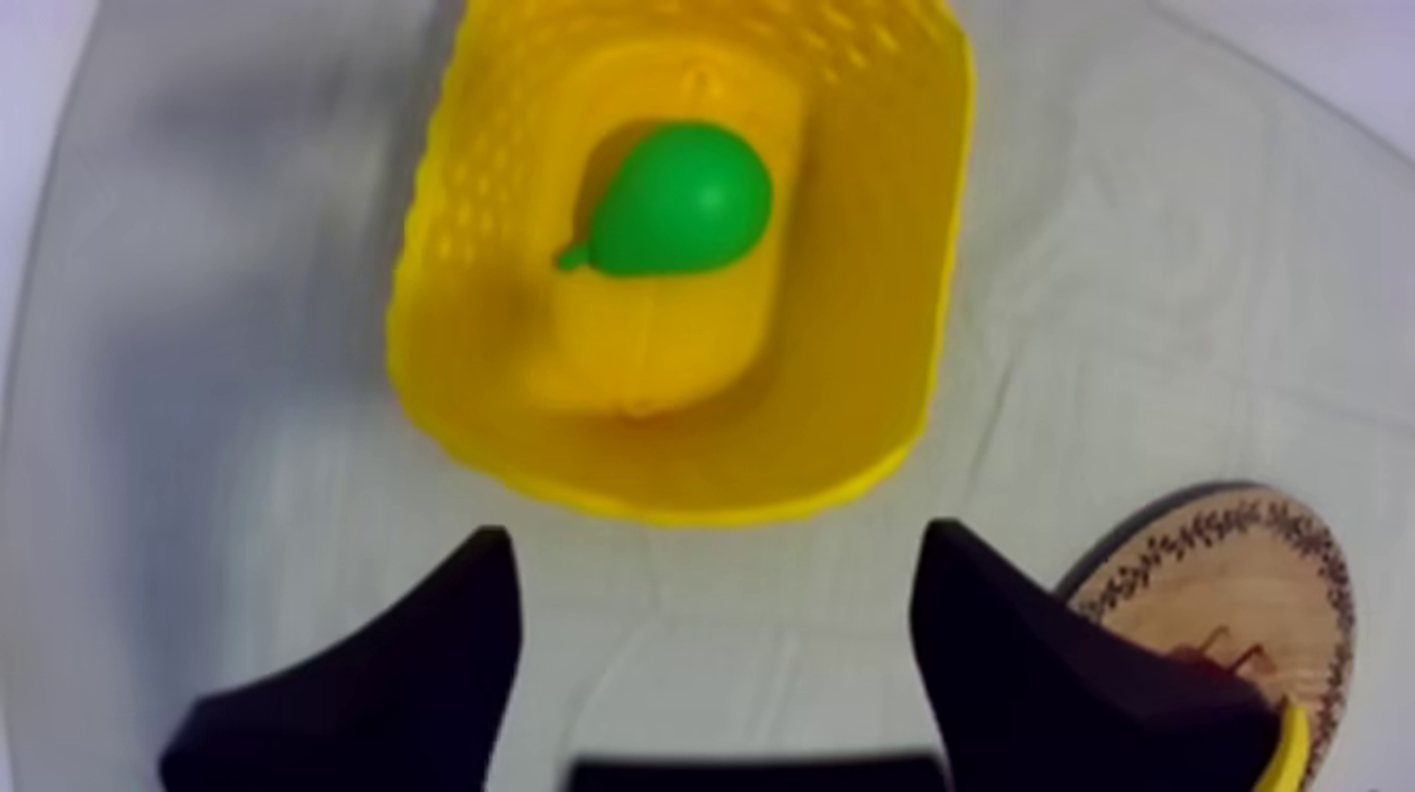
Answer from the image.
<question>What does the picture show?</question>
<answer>A gripper is over a pale surface with a yellow basket holding a green, rounded object with a small stem-like end, and a decorated wooden board sits to the lower right.</answer>
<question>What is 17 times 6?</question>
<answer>17 times 6 is 102.</answer>
<question>what depth is the yellow basket at pixel x=874, y=338 at
Give it in inches.</question>
<answer>12.9 inches</answer>
<question>I need the width of the item at pixel x=676, y=199. Give it in inches.</question>
<answer>2.5 inches</answer>
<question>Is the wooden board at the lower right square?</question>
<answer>No, it's rounded.</answer>
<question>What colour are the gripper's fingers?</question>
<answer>Black.</answer>
